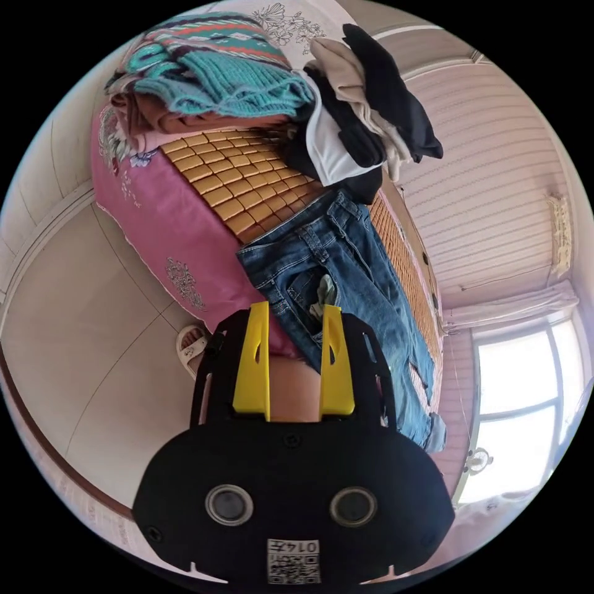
1. Find the distance between point (247,263) and the camera. Reply in plain English.
Roughly 20.0 centimeters.
2. Does point (338,413) or point (273,254) sit farther from the camera? Reply in plain English.
Point (273,254) is further away.
3. what is distance of point (200,255) to the camera
Reply in plain English.
Its depth is about 20.8 centimeters.
4. Please tell me the depth of point (229,174) as seen from the camera. Reply in plain English.
Around 21.4 centimeters.
5. Which one is more in the foreground, point (328,460) or point (356,393)? Reply in plain English.
That would be point (328,460).
6. Please estimate how far point (200,255) lies from point (356,393). Reply in plain English.
Just about 23.5 centimeters.
